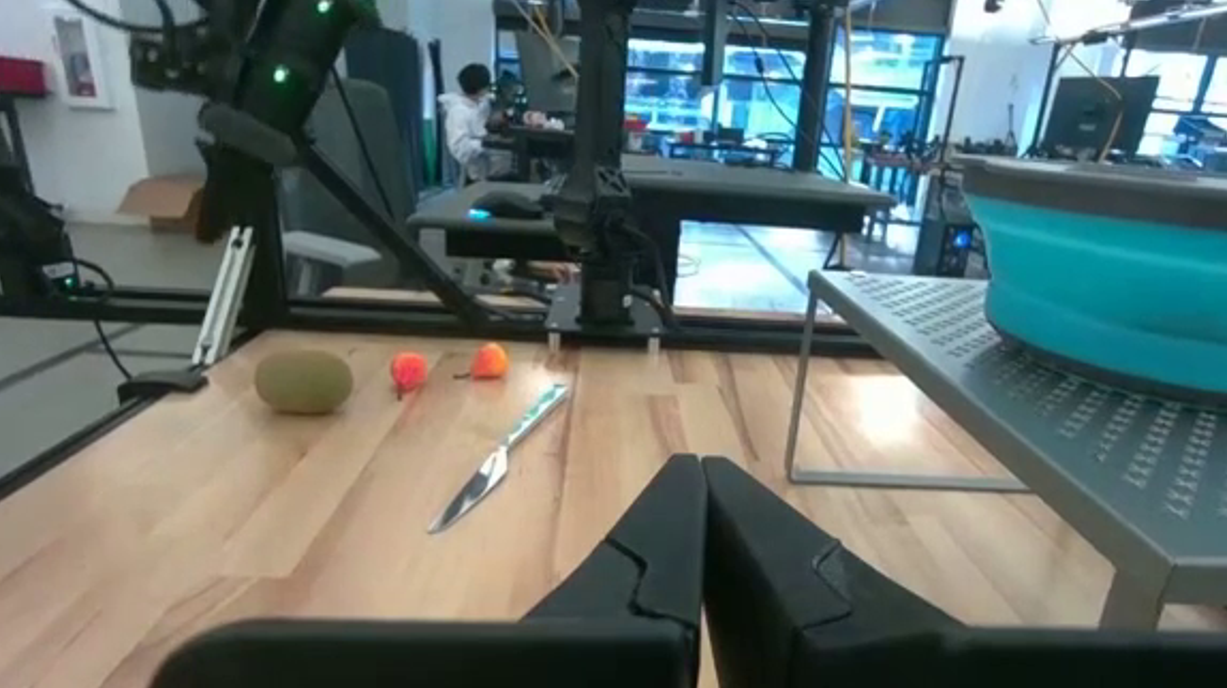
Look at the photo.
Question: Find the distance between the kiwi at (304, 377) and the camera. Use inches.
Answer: around 21.1 inches

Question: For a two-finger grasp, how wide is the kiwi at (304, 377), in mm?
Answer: around 52 millimetres

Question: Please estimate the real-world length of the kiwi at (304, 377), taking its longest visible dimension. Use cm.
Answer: around 7.4 centimetres

